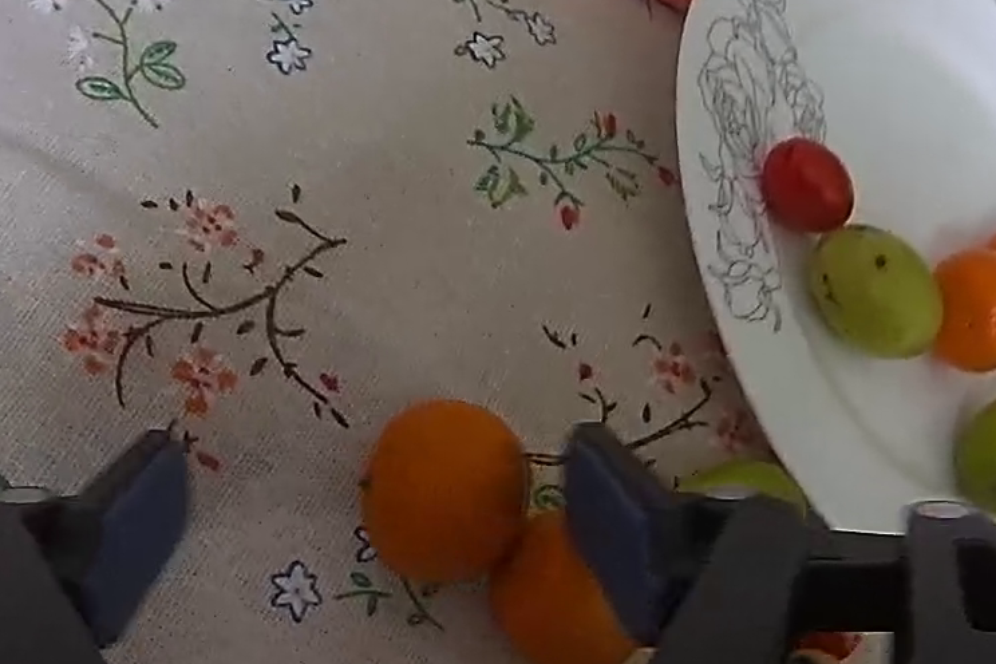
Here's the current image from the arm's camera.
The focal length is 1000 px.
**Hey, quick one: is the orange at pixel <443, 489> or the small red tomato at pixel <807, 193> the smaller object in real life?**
the small red tomato

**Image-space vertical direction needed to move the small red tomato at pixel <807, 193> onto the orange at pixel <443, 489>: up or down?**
down

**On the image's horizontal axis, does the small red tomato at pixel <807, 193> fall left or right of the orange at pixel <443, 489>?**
right

